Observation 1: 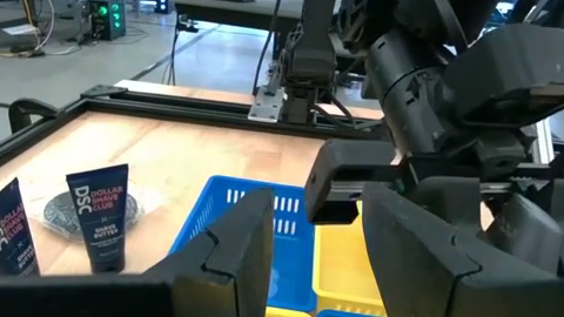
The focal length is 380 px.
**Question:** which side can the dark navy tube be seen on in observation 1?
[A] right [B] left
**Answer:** [B] left

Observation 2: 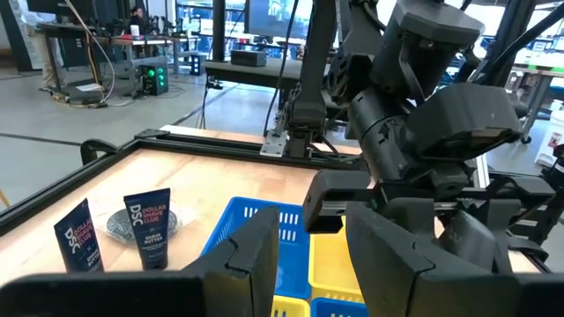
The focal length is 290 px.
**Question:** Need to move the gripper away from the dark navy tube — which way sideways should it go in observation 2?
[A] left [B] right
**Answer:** [B] right

